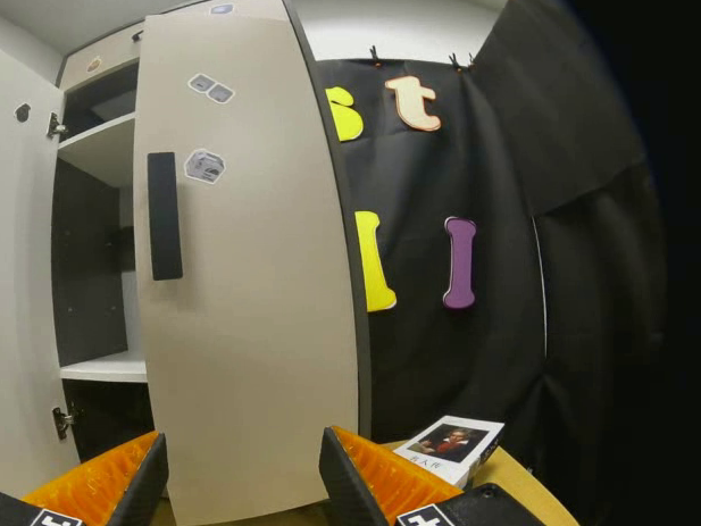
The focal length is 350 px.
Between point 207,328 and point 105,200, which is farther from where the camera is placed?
point 105,200

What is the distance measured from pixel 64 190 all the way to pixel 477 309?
107.1 cm

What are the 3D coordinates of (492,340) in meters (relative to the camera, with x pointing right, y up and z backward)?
(0.463, -0.235, -0.966)

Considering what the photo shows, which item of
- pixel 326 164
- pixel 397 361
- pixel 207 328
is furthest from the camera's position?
pixel 397 361

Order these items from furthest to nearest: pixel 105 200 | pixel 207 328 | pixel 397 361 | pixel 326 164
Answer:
pixel 397 361, pixel 105 200, pixel 326 164, pixel 207 328

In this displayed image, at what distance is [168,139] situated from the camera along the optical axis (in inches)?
12.10

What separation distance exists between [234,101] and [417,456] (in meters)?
0.61

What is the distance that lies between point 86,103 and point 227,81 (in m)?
0.43

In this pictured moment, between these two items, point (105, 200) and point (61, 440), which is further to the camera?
point (105, 200)

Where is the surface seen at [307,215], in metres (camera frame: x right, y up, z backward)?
(-0.047, 0.062, -0.390)

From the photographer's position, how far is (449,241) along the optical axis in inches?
37.43

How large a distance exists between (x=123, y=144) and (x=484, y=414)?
1.25 m

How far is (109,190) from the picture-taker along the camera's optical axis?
0.62 metres

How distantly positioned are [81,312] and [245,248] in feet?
1.35

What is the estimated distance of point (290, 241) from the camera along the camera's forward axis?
37.2cm

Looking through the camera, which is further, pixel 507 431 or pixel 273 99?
pixel 507 431

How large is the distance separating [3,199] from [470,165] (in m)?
1.16

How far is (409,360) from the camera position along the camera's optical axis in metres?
0.91

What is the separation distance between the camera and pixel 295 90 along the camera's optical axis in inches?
16.35

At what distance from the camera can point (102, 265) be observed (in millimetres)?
570

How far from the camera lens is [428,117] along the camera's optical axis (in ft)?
3.21

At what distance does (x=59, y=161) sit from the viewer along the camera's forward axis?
438mm

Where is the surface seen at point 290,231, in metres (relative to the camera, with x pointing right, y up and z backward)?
(-0.064, 0.040, -0.374)
